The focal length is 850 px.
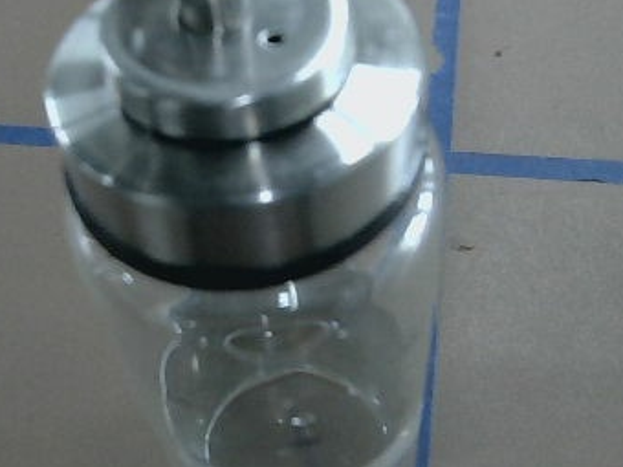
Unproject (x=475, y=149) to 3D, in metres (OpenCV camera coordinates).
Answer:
(0.060, -0.031, 0.318)

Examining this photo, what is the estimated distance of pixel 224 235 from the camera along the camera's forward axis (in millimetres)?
105

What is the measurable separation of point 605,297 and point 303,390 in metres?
0.169

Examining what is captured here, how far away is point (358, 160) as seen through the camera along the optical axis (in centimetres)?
10.6

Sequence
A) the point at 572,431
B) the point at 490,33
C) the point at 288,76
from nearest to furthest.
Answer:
the point at 288,76
the point at 572,431
the point at 490,33

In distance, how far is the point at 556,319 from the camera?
0.276 metres

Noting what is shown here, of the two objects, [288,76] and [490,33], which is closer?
[288,76]

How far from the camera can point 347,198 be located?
10.8 centimetres

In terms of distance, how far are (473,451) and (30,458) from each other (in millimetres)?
134

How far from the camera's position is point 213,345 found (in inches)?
5.00

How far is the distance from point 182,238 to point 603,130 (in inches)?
9.84

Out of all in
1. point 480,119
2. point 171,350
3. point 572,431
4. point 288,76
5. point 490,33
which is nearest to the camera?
point 288,76

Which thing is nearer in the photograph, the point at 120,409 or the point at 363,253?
the point at 363,253

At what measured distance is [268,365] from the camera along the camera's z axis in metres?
0.132

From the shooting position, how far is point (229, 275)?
0.364 feet

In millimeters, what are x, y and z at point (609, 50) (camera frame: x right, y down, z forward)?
(116, -72, 344)

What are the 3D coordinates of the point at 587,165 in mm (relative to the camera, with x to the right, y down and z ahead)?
(98, -24, 311)

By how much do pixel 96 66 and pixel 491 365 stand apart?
7.43 inches

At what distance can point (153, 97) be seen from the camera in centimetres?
10.1

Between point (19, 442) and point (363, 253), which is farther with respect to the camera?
point (19, 442)

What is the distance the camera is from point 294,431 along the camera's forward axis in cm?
14.7

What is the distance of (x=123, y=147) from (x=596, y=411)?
0.197 metres

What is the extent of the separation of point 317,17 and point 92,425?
18.9cm
